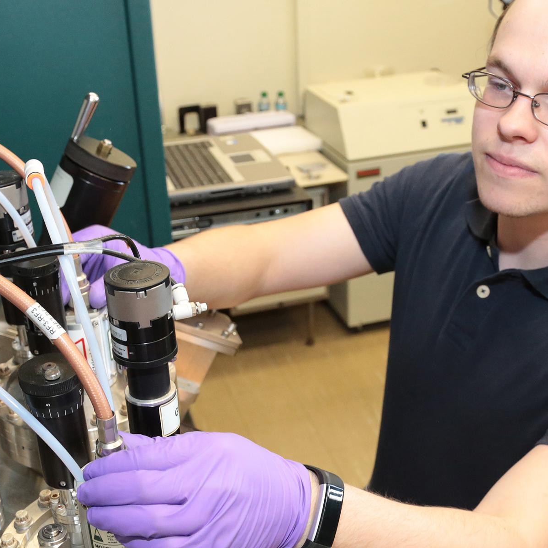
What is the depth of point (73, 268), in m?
0.668
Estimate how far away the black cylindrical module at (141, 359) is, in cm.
59.2
